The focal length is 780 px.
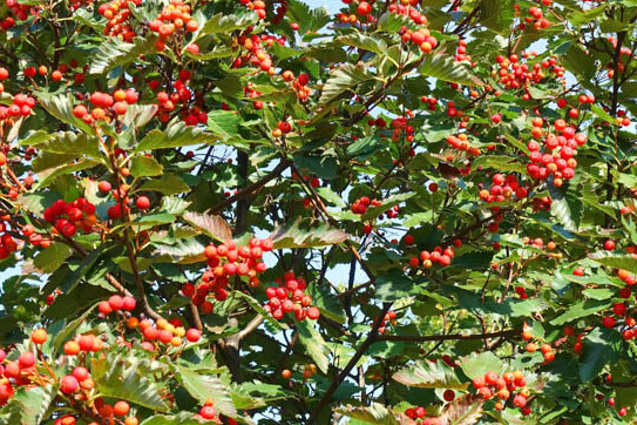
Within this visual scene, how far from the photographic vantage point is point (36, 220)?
11.6ft

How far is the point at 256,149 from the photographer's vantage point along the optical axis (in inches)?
178

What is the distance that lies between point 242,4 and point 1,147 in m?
1.97

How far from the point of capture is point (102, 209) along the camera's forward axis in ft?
11.3

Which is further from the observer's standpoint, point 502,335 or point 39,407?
point 502,335

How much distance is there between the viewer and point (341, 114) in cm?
446

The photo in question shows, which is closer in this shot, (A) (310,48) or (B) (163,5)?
(B) (163,5)

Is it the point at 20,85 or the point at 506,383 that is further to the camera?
the point at 20,85

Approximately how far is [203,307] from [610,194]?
2.44 meters

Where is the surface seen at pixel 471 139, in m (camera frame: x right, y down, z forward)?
(0.90, -0.43, 4.61)

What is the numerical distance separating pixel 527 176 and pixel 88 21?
2514 mm

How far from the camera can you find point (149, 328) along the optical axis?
3.10 m

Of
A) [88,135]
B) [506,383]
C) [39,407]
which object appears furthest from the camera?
[506,383]

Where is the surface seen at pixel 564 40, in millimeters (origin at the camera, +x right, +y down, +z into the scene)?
(1469, -1025, 4624)

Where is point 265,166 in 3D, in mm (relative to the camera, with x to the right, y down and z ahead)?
(-324, -285, 4861)

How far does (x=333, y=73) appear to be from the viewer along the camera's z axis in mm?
3647

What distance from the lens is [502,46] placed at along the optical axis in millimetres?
5016

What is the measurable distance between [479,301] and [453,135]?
3.13ft

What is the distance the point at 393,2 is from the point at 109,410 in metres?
2.98

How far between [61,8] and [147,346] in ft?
8.61

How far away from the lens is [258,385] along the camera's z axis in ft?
13.6

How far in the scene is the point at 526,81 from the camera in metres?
4.94

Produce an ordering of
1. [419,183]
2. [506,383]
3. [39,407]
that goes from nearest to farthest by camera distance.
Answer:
[39,407]
[506,383]
[419,183]
